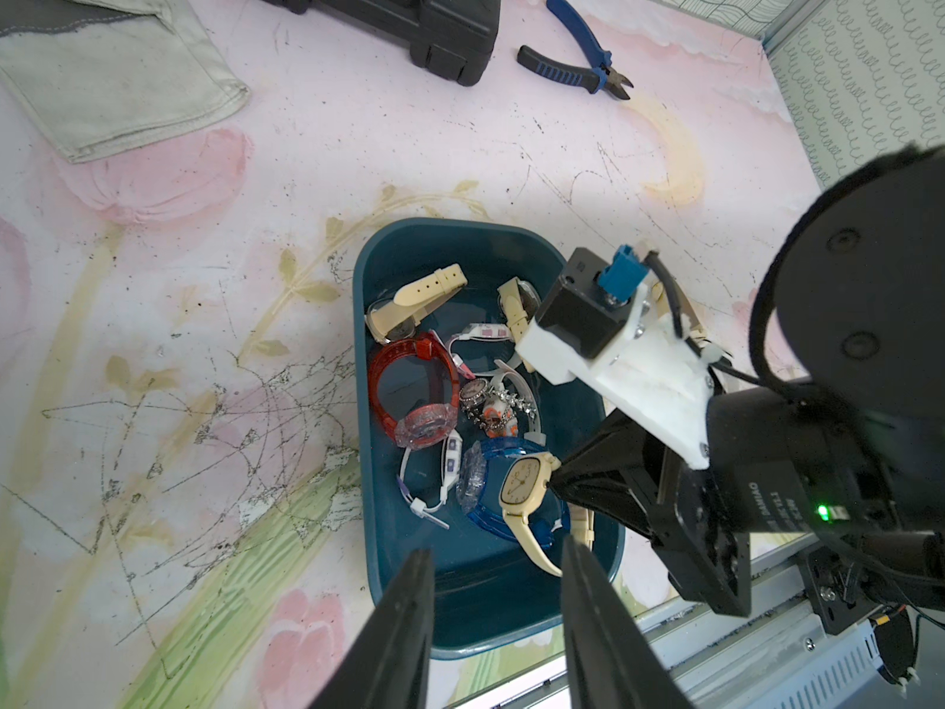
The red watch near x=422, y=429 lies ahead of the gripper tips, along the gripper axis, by 0.137 m.
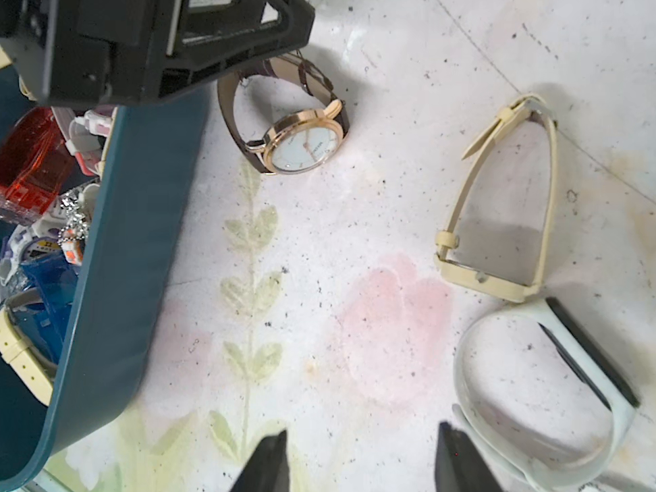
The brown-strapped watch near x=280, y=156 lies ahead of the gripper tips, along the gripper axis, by 0.145 m.
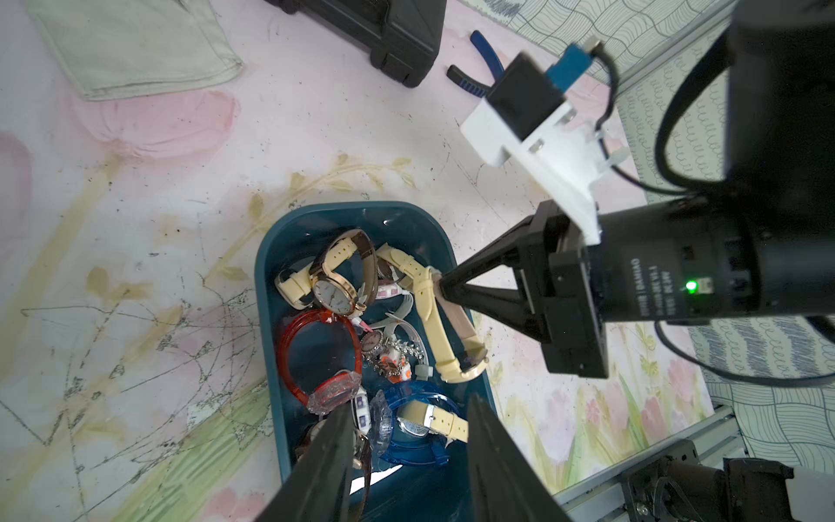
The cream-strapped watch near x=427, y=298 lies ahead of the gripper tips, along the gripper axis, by 0.113 m.
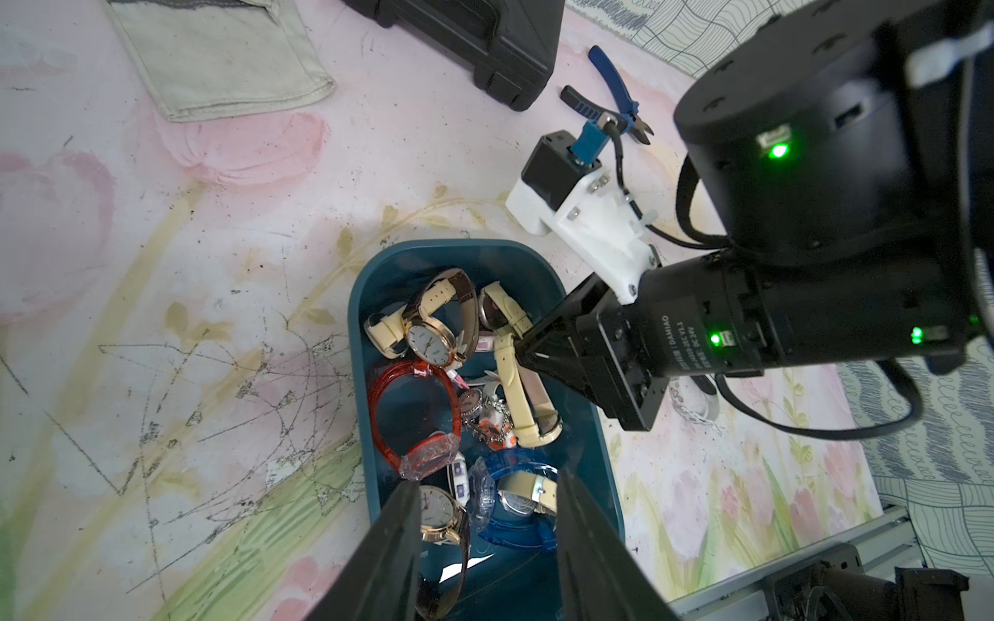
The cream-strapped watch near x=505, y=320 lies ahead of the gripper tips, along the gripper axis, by 0.188 m.
